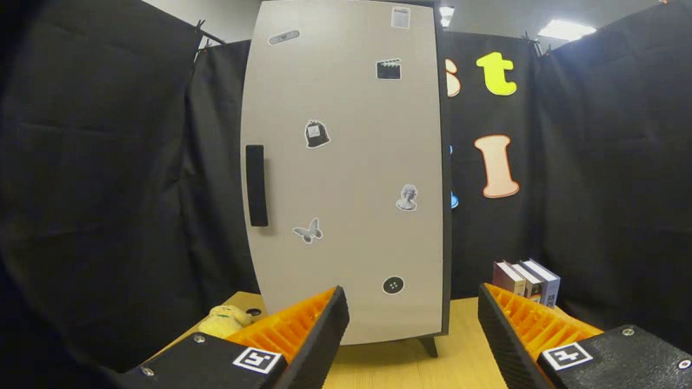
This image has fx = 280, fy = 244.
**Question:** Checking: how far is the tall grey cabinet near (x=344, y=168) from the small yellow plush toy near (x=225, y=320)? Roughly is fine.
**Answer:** approx 64 cm

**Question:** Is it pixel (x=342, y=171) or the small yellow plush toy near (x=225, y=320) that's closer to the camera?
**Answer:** The nearer one is pixel (x=342, y=171).

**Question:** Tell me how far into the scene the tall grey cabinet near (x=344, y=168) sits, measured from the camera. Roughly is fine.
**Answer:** I'd estimate 41 cm.

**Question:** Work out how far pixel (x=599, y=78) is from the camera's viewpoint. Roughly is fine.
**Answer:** That's 67 cm.

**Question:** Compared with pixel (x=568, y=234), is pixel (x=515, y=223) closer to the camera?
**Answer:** no

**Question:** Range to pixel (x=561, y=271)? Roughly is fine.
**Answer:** 90 cm from the camera.

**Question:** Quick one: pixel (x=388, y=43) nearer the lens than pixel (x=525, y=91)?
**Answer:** yes

